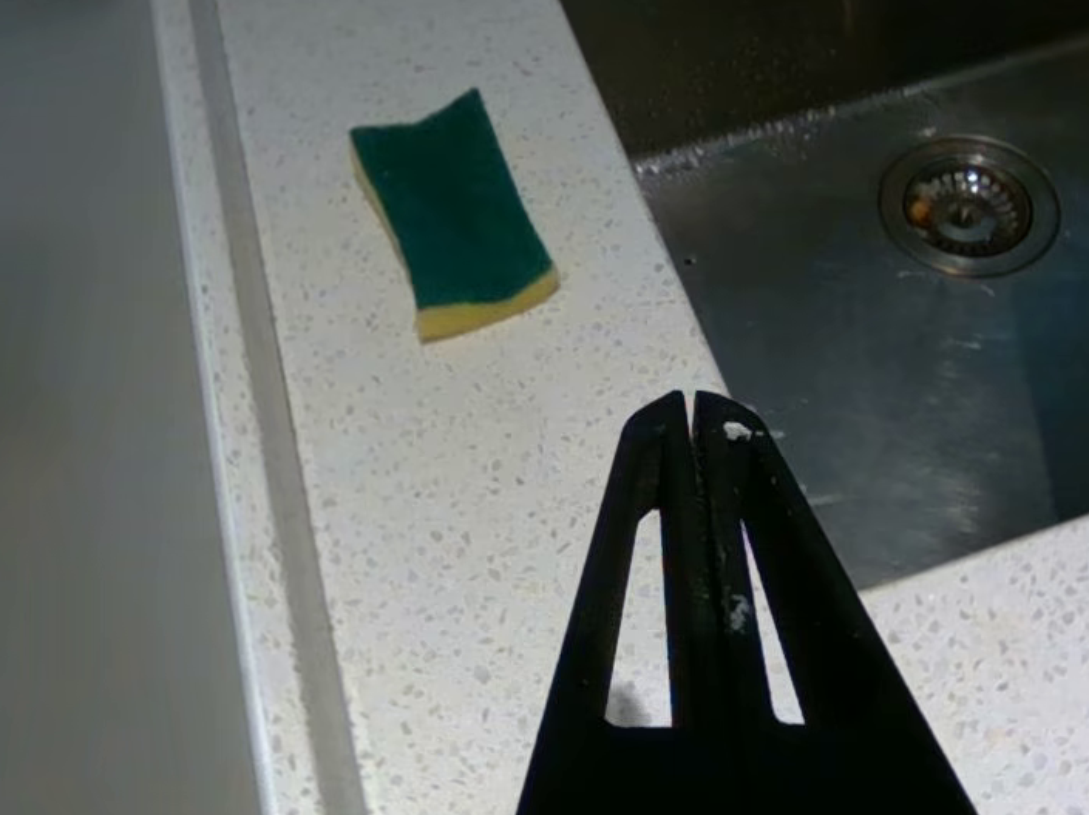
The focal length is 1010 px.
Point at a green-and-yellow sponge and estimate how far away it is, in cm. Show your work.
Position in the image: (453, 213)
Opposite edges: (392, 238), (517, 191)
Apparent size = √((517 - 392)² + (238 - 191)²) = 134 px
True size ≈ 5.1 cm
Distance = focal length · true size / apparent size = 1010 · 5.1 / 134 = 38.4 cm
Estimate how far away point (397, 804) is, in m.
0.310
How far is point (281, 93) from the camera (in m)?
0.451
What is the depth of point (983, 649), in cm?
31.6
